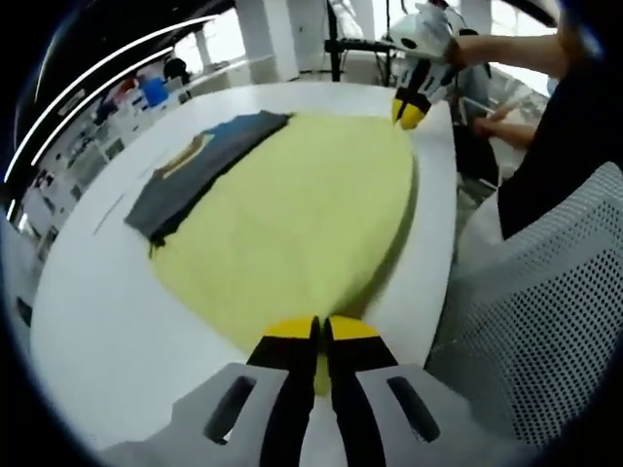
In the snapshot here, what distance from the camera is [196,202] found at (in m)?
0.227

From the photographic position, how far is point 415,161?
0.780ft

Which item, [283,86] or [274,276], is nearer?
[274,276]

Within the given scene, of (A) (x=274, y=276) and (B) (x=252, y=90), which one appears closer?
(A) (x=274, y=276)

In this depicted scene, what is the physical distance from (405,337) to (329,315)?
0.192ft

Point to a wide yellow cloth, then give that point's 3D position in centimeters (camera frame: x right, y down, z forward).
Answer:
(292,219), at (-2.6, -0.9, 19.5)

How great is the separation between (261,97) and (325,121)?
30.9 centimetres

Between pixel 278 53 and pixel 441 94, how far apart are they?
14.113ft

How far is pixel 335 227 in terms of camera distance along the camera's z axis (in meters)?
0.183

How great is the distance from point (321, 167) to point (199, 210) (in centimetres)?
15.8

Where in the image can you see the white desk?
(88, 292)

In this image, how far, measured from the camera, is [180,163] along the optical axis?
30.3cm

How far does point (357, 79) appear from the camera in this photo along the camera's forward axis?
1651 mm

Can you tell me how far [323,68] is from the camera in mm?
3723

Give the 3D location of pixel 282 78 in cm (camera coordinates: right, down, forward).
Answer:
(-74.5, -300.5, 328.6)

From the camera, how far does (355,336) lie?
0.087 m

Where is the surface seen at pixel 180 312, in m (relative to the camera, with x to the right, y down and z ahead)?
(-0.127, 0.076, 0.145)

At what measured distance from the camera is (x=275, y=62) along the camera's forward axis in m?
2.933

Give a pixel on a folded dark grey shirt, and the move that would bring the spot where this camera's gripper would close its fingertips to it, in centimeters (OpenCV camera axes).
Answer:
(200,167), offset (-18.5, -14.6, 15.1)

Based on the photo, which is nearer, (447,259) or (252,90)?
(447,259)
